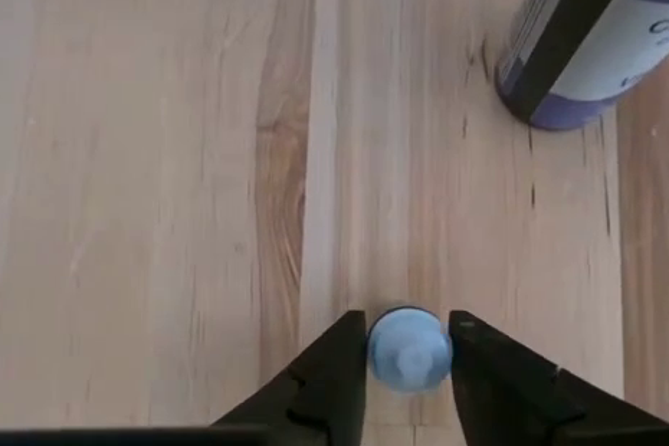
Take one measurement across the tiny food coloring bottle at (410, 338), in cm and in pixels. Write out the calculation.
True size ~ 1.7 cm
Endpoints: (410, 307), (410, 392)
Size in the image = 392 - 307 = 85 px
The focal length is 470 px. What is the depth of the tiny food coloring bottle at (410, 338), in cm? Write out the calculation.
Depth = focal length * true size / size in the image = 470 * 1.7 / 85 = 9.4 cm
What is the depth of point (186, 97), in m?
0.137
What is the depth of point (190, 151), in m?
0.135
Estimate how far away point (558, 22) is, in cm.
9.1
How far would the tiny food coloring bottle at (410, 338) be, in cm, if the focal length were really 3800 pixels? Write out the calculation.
Depth = focal length * true size / size in the image = 3800 * 1.7 / 85 = 76.0 cm
